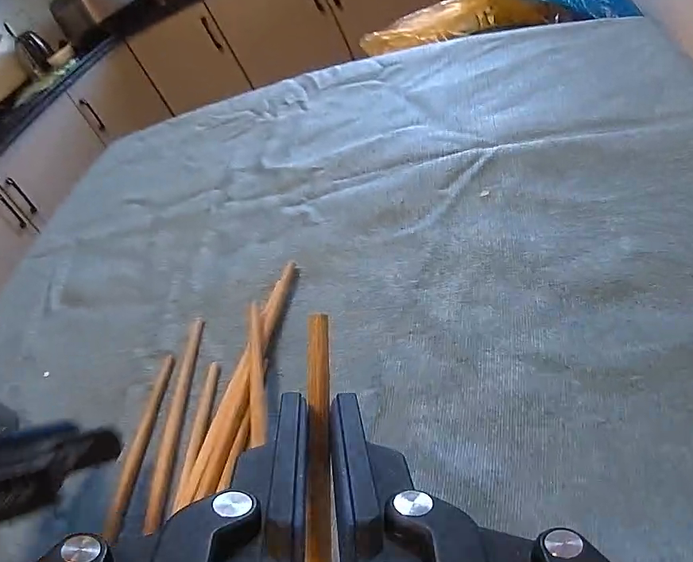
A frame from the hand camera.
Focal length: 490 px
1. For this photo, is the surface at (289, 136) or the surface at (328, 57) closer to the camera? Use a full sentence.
Checking the surface at (289, 136) against the surface at (328, 57), the one with less depth is the surface at (289, 136).
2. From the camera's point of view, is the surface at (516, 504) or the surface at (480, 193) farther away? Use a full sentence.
Between the surface at (480, 193) and the surface at (516, 504), the one lying at greater depth is the surface at (480, 193).
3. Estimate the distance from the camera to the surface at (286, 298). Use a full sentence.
As far as I can tell, the surface at (286, 298) is 28.7 cm from the camera.
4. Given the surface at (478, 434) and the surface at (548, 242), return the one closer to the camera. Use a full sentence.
Of the surface at (478, 434) and the surface at (548, 242), the one in front from the camera's view is the surface at (478, 434).
